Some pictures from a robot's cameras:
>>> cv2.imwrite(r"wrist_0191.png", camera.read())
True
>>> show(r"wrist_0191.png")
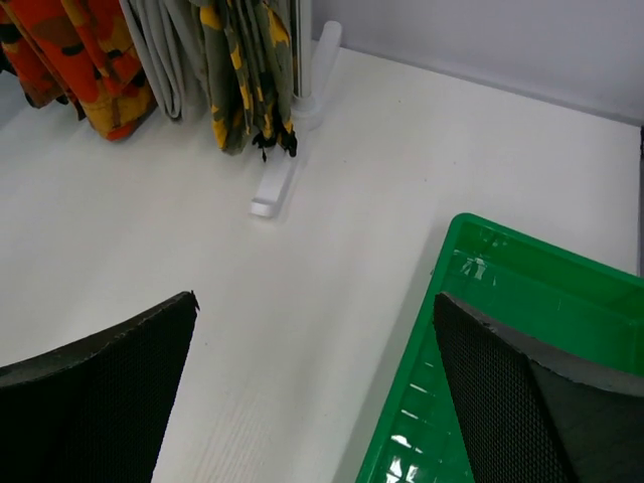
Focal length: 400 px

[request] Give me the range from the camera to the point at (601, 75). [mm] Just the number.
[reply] 560
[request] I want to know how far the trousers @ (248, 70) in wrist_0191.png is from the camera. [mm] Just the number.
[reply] 382
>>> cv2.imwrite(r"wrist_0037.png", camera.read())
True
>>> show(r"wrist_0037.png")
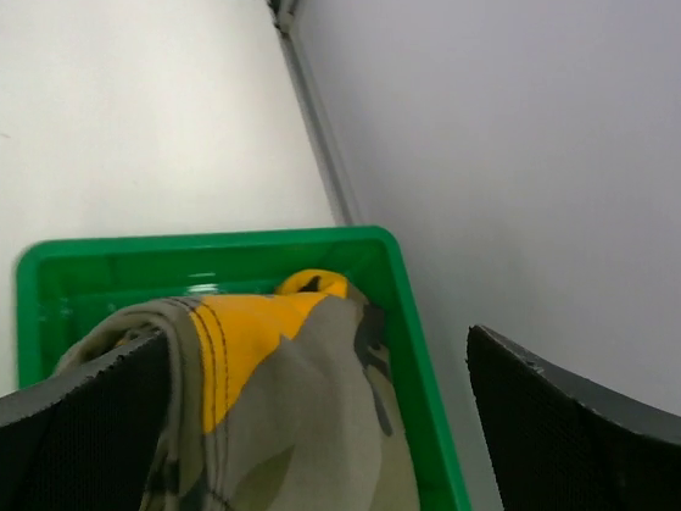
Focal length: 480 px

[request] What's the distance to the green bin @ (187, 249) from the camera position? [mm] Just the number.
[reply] 302
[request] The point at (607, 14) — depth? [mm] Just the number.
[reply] 250
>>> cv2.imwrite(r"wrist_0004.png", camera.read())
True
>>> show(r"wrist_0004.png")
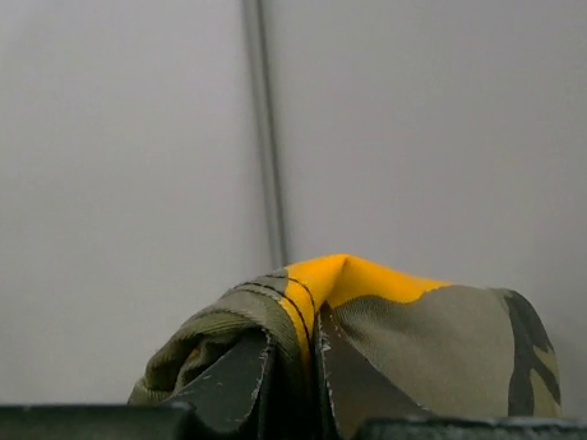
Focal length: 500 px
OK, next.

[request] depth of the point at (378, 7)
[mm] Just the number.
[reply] 555
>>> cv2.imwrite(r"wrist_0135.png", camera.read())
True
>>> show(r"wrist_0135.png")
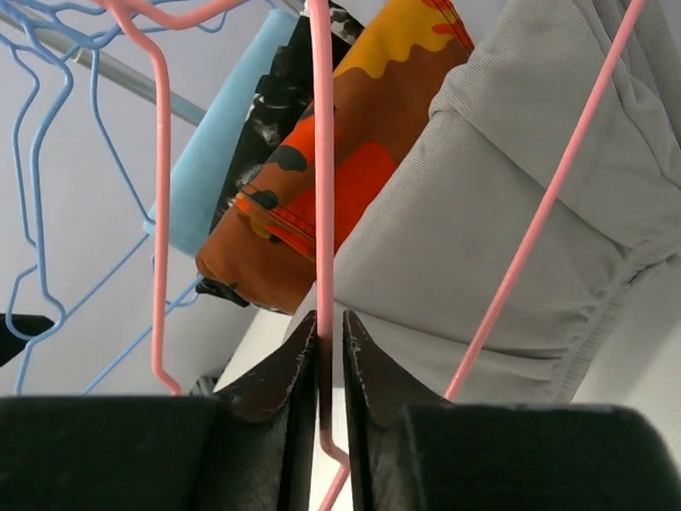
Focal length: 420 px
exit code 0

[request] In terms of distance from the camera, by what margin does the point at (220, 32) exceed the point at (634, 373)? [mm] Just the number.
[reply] 277
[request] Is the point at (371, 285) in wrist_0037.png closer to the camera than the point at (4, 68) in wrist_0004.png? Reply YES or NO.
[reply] YES.
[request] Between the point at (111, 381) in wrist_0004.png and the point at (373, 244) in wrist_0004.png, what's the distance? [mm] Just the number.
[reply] 503
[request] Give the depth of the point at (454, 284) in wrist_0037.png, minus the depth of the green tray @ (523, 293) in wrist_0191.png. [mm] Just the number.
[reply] -77
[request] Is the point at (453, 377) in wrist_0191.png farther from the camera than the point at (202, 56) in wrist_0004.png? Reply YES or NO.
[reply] NO.
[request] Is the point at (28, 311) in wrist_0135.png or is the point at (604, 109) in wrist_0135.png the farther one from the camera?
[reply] point at (28, 311) in wrist_0135.png
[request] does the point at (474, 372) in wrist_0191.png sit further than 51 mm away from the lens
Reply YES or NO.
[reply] YES.
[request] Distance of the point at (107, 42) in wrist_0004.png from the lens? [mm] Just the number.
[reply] 688
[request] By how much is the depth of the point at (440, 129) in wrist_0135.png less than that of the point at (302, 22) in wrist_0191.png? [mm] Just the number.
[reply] 246
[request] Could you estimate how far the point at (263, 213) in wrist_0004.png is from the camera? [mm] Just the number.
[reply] 849
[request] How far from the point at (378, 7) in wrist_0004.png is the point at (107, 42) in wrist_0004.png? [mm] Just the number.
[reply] 369
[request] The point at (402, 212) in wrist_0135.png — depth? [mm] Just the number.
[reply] 193
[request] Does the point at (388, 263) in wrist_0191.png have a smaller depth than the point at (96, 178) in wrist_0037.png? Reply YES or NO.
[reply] NO.
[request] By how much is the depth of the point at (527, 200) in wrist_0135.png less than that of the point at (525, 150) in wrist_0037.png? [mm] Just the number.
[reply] 89
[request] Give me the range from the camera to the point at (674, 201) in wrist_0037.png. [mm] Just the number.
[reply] 231
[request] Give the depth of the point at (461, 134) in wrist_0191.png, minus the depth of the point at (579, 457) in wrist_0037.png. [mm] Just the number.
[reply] 478
